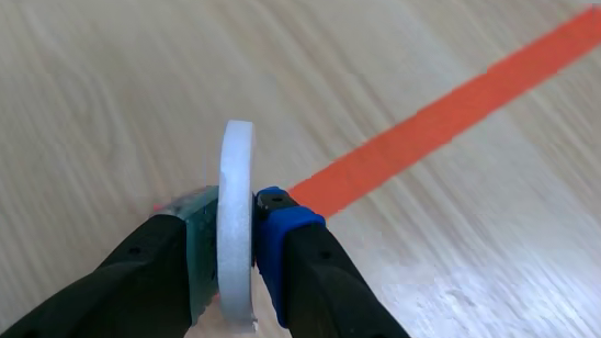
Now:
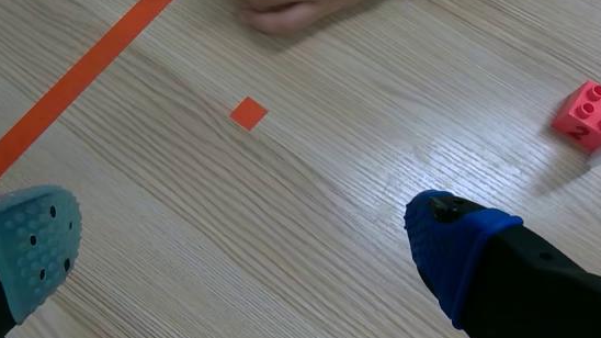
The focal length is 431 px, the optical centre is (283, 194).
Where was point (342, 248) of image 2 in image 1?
out of view
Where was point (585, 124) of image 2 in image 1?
out of view
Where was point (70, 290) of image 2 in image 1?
out of view
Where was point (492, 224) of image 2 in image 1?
on the gripper
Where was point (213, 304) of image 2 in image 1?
out of view
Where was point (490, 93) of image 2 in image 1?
out of view
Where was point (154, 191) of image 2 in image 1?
out of view
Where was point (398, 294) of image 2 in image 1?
out of view
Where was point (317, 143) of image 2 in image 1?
out of view
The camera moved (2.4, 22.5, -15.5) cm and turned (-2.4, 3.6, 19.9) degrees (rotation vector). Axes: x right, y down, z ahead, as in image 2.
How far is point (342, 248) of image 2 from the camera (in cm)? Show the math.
Match in image 1: out of view, so can't triangulate
Estimated depth ≈ 27.3 cm
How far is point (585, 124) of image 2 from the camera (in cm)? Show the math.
Match in image 1: out of view, so can't triangulate
Estimated depth ≈ 27.8 cm
